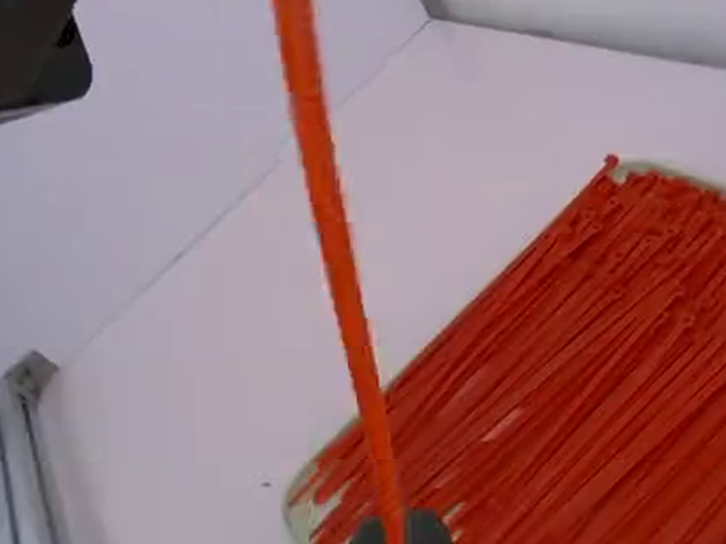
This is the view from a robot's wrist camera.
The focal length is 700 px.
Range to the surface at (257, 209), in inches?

31.5 in

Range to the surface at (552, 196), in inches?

22.0 in

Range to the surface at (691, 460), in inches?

14.1 in

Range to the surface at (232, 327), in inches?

26.6 in

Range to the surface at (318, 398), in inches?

21.7 in

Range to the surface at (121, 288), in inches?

31.7 in

